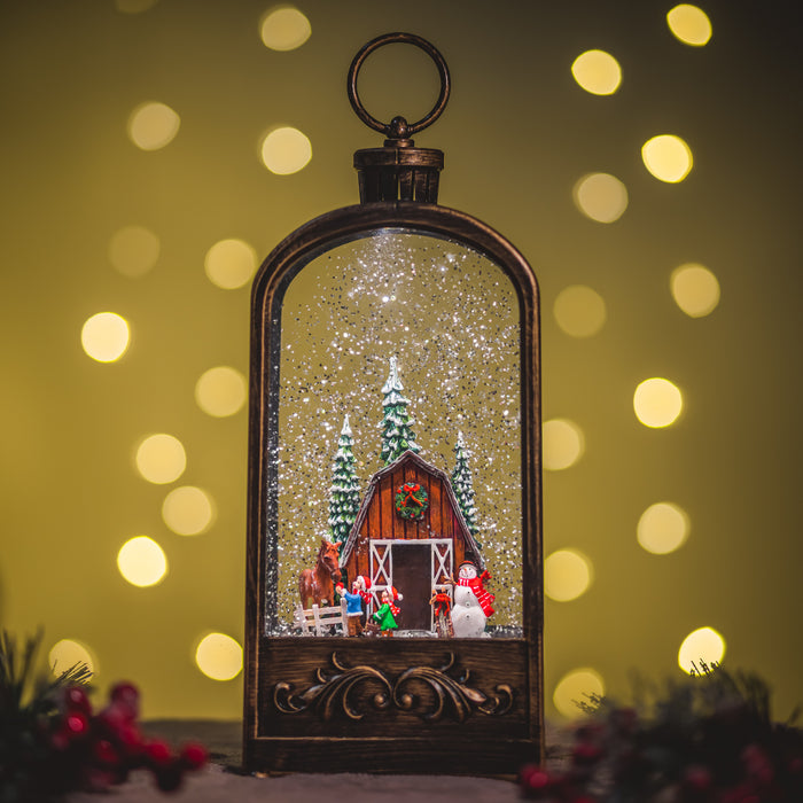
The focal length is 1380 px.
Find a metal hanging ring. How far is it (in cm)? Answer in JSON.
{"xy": [398, 122], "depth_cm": 47.7}
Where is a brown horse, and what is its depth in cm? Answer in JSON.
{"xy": [320, 577], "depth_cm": 46.6}
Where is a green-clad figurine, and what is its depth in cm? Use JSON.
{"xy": [386, 616], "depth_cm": 46.2}
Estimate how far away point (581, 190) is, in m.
0.57
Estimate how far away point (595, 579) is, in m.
0.56
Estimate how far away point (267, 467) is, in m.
0.47
